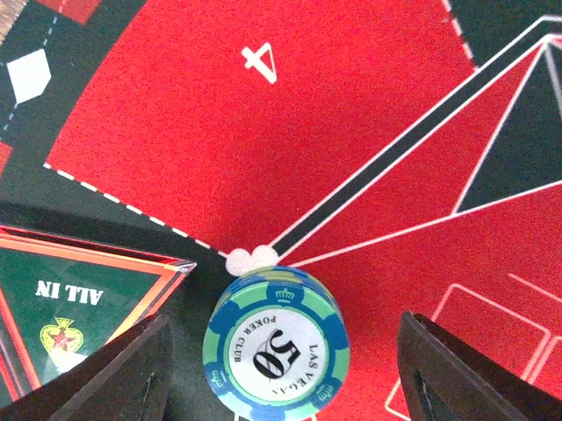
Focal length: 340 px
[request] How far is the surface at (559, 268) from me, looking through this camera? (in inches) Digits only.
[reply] 4.1
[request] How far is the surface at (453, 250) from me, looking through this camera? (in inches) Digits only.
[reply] 4.1
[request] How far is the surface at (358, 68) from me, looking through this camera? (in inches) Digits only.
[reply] 4.0
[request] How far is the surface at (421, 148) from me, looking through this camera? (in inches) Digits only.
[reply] 4.0
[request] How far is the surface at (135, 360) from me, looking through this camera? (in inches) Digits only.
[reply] 2.8
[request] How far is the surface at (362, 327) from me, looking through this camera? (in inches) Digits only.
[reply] 4.1
